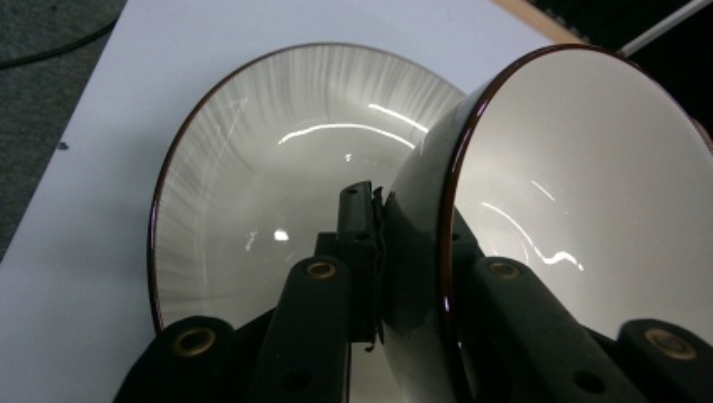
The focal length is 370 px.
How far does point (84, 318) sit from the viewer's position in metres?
0.102

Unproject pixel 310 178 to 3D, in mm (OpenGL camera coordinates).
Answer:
(-19, 10, -151)

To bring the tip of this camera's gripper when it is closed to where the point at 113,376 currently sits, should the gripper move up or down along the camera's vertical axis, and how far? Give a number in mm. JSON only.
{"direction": "down", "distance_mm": 47}

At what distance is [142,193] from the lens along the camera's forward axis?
0.122 m

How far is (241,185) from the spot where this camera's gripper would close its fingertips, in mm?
55

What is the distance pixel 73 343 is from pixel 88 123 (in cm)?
7.1

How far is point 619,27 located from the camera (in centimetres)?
213.3

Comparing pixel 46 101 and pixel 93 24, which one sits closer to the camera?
pixel 46 101

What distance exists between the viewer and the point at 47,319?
0.098 meters

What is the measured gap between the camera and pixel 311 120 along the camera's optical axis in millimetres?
156

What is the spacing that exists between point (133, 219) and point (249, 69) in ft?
0.205

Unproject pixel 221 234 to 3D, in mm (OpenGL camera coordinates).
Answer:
(-45, -11, -120)

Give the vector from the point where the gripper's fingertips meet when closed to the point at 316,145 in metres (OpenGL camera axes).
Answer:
(-0.027, 0.026, -0.046)

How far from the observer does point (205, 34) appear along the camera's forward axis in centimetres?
15.9

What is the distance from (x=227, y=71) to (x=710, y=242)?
195mm

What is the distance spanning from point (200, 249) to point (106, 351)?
3.7 cm

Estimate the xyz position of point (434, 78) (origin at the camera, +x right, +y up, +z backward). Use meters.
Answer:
(0.038, 0.060, -0.176)

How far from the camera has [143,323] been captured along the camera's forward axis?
0.109 metres

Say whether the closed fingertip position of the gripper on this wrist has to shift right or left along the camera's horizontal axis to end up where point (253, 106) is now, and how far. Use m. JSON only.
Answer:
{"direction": "left", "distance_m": 0.047}

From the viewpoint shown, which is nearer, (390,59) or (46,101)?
(390,59)

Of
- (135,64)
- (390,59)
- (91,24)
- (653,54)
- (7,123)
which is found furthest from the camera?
(653,54)

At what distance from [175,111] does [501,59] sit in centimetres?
25.4

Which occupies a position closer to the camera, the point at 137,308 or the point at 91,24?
the point at 137,308

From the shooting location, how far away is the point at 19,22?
73.3 cm

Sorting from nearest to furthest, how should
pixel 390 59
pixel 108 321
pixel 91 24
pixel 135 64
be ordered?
pixel 108 321 → pixel 135 64 → pixel 390 59 → pixel 91 24

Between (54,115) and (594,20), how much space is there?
261.3 cm

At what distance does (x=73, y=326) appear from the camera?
0.100m
